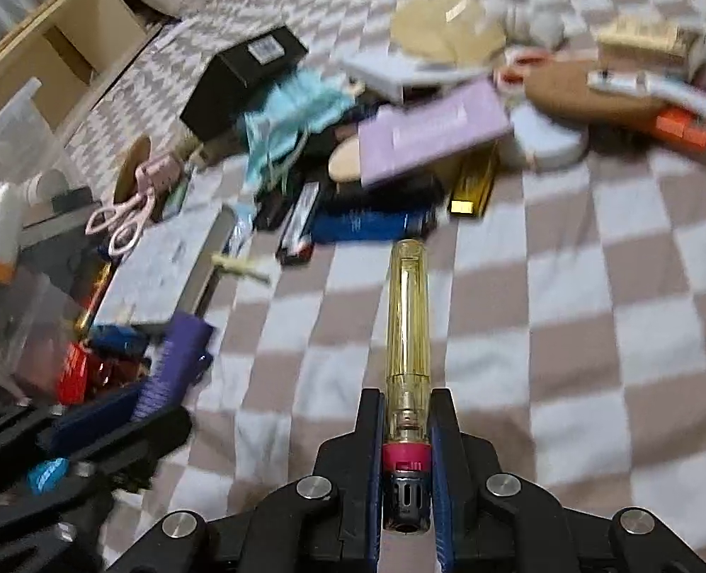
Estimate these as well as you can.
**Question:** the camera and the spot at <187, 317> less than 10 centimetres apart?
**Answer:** Nope

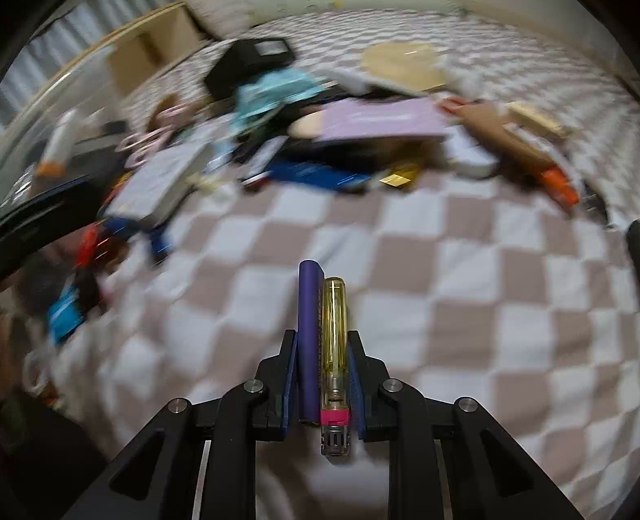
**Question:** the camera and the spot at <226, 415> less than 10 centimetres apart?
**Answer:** Yep

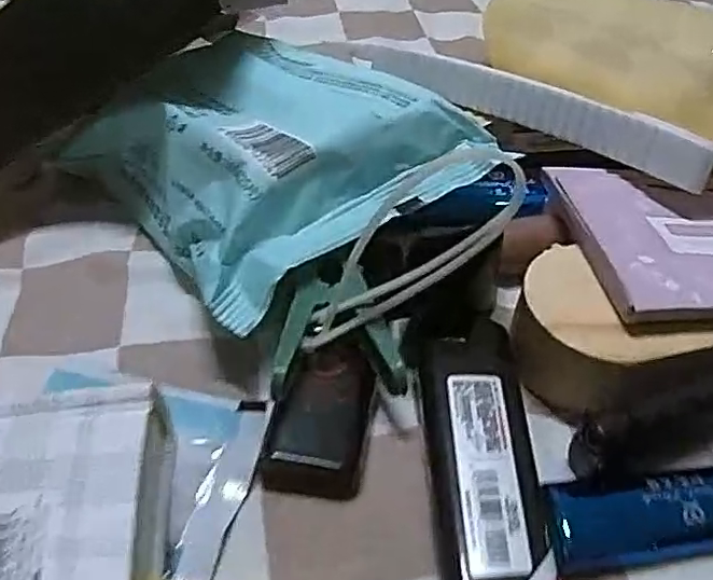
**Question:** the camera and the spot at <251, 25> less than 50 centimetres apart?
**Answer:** Yep

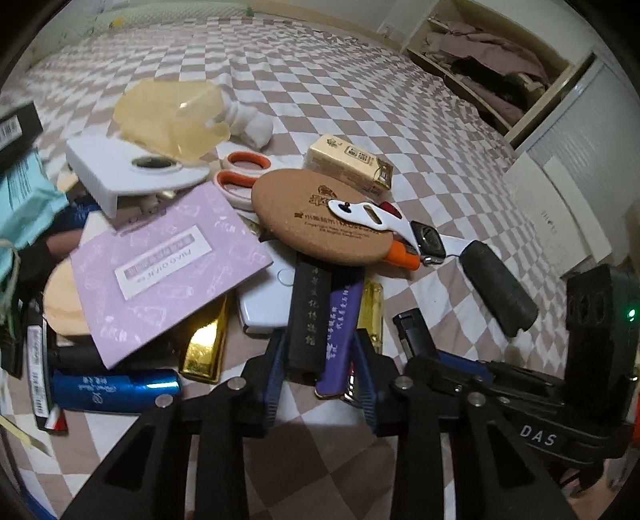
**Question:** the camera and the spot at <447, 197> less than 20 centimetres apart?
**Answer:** Nope

